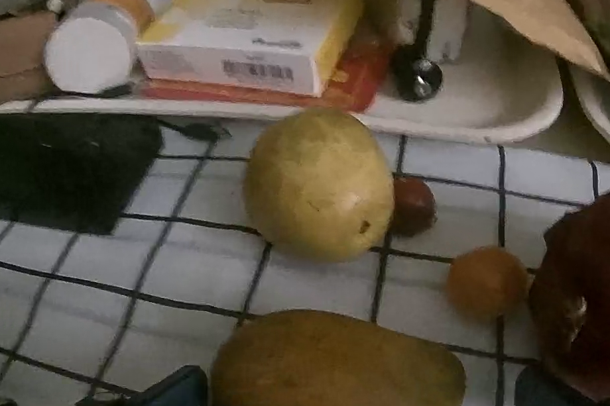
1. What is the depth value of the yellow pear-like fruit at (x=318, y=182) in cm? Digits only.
15.5
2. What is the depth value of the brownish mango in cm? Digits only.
12.2
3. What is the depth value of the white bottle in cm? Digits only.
21.8
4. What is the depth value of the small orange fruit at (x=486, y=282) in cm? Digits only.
16.4
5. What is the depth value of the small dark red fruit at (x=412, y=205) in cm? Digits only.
18.7
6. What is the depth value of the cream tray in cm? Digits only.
23.5
